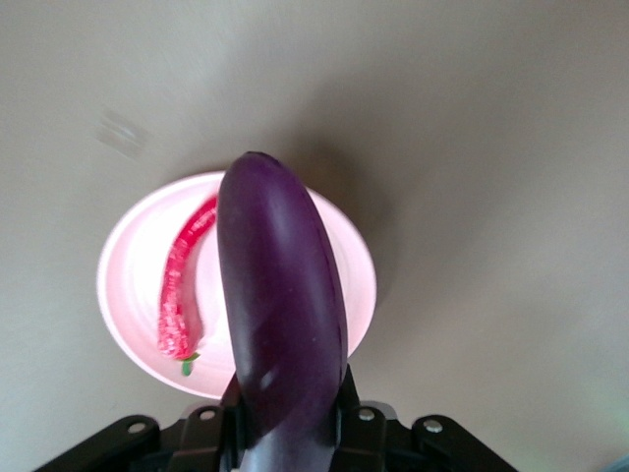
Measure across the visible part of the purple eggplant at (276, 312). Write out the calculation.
Physical size ≈ 3.7 cm
Edge pixels: (228, 318), (343, 305)
Apparent size = √((343 − 228)² + (318 − 305)²) = 116 px
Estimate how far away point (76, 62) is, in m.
0.22
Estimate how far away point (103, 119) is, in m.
0.24
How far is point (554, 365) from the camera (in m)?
0.37
